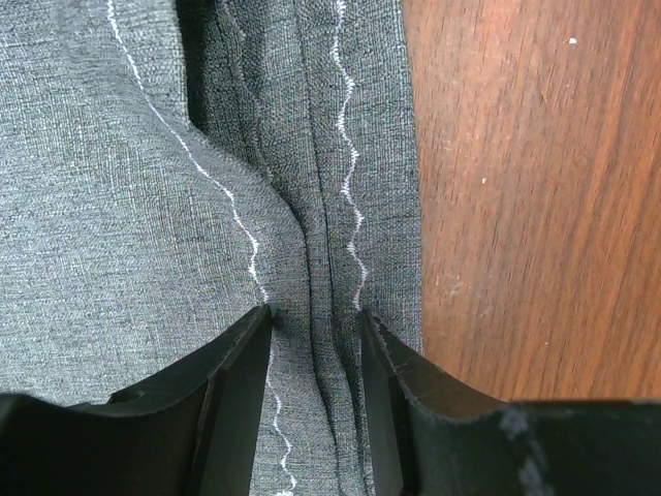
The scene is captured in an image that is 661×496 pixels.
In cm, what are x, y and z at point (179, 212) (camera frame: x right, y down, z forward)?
(-5.6, -1.4, 14.3)

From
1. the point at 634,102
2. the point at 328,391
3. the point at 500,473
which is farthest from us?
the point at 328,391

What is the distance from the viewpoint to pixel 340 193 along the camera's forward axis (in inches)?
5.38

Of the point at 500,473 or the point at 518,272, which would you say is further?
the point at 518,272

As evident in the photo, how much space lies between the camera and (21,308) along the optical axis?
160mm

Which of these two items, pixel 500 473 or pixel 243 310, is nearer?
pixel 500 473

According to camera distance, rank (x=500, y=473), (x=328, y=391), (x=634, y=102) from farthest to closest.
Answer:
(x=328, y=391) → (x=634, y=102) → (x=500, y=473)

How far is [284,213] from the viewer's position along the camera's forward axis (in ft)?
0.45

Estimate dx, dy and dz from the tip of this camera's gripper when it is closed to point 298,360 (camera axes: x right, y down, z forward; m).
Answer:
(-0.006, 0.017, 0.006)

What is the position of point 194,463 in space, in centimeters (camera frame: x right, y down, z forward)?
(-2.3, 3.5, 6.6)

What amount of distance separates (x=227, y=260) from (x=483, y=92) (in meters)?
0.10

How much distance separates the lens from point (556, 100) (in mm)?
129

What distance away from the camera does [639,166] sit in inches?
5.21

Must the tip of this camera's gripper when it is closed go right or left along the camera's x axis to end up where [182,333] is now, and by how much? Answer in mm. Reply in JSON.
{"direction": "left", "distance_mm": 53}

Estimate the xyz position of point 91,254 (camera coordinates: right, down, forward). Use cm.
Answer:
(-9.3, 0.1, 15.0)

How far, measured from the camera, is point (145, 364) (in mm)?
163

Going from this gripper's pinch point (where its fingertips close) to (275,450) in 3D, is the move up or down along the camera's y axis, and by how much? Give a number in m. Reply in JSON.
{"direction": "down", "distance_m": 0.058}

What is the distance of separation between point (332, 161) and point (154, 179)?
0.205 feet

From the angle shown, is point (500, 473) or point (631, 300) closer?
point (500, 473)

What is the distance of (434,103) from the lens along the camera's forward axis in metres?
0.13

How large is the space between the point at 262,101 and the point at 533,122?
8.9 cm

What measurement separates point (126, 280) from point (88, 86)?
6.9 centimetres

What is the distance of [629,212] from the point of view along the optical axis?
0.14m

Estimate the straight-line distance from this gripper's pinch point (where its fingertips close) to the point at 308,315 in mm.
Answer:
3

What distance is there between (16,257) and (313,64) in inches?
5.30

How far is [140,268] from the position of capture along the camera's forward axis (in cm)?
15.0

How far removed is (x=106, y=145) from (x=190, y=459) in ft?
0.38
